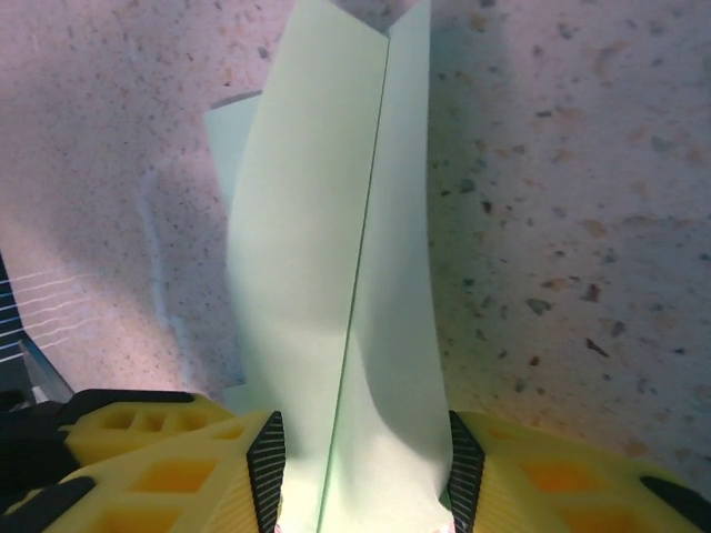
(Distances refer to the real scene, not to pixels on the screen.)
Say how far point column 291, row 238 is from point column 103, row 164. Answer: 144 mm
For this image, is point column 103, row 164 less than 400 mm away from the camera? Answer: Yes
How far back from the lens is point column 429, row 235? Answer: 95 mm
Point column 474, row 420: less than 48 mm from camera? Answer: No
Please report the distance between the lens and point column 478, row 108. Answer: 80 mm
